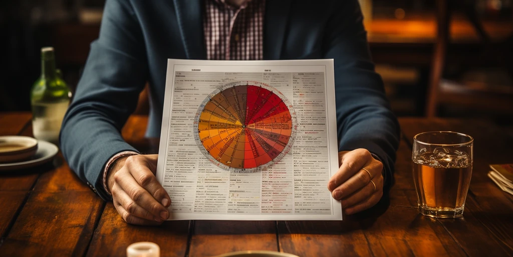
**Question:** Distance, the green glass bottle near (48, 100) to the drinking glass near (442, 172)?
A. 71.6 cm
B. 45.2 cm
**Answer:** A.

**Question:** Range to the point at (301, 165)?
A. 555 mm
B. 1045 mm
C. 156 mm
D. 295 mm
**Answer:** B.

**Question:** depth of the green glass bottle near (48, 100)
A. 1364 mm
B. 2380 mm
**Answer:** A.

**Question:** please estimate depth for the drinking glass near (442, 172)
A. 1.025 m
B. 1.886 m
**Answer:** A.

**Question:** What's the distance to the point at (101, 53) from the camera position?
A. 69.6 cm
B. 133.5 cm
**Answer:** B.

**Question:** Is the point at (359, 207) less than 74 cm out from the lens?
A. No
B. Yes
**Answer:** A.

